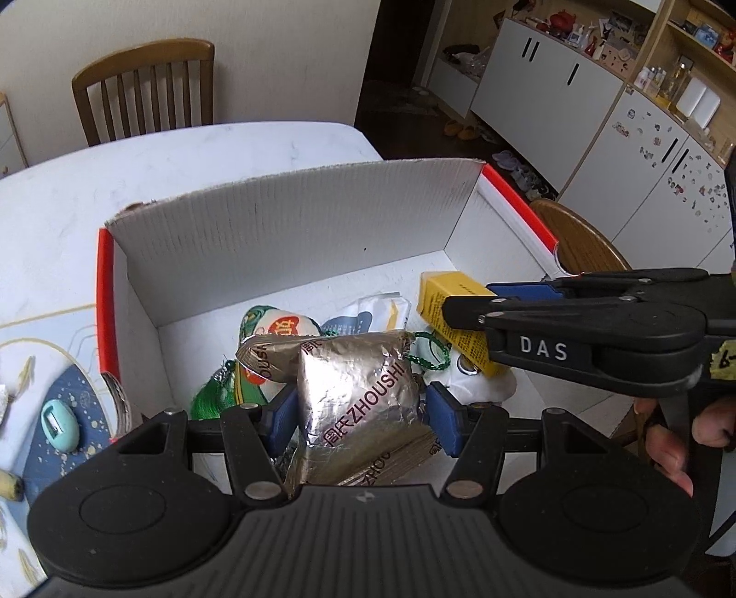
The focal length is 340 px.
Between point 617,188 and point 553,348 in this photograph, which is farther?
point 617,188

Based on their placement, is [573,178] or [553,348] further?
[573,178]

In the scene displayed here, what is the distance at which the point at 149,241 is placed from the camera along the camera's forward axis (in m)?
0.17

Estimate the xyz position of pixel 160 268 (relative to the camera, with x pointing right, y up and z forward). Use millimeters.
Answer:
(-132, 25, 194)

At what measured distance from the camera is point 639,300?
0.11m

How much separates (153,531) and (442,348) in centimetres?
18.4

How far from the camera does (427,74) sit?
2404 millimetres

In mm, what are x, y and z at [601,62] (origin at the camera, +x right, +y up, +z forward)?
(1323, 1358, 1190)

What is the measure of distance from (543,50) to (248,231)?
215.9 cm

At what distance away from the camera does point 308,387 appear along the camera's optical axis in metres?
0.13

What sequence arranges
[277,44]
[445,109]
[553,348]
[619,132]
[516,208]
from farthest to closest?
[445,109] > [619,132] > [277,44] > [516,208] > [553,348]

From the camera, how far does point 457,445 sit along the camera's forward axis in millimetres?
97

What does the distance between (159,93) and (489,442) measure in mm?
1187

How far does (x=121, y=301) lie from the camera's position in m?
0.15

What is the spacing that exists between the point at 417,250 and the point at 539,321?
0.733ft

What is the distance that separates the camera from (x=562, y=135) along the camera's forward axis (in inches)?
58.95

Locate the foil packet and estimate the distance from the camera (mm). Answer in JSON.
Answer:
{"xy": [357, 396], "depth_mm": 134}

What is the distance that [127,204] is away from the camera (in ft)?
0.99
